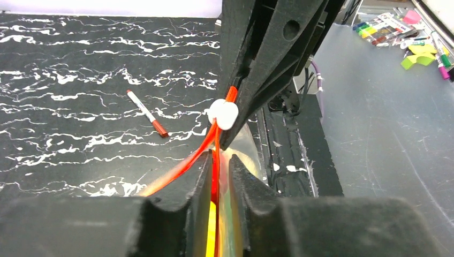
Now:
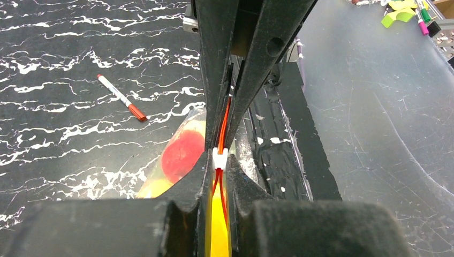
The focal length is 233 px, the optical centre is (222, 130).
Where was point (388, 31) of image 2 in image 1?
[408, 73]
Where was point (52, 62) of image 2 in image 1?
[87, 75]
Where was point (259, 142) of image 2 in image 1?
[275, 169]
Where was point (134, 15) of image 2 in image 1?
[166, 39]
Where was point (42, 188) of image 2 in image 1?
[62, 191]
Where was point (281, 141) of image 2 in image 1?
[297, 169]
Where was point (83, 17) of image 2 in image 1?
[120, 38]
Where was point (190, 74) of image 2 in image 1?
[213, 97]
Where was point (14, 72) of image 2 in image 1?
[53, 81]
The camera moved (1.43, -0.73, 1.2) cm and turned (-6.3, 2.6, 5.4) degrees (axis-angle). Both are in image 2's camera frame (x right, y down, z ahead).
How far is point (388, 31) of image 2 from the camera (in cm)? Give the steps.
In image 1: (408, 73)
Lens distortion: small
With the camera's turn undone = (408, 73) rotated by (6.3, -2.6, -5.4) degrees = (390, 30)
Shift in x = 390 - 388 = 2 px, too small to triangulate
Depth ~ 58.4 cm
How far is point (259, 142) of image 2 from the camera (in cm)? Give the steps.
In image 1: (275, 169)
Lens distortion: small
With the camera's turn undone = (275, 169) rotated by (6.3, -2.6, -5.4) degrees = (266, 138)
Shift in x = 266 - 259 = 7 px, too small to triangulate
Depth ~ 42.6 cm
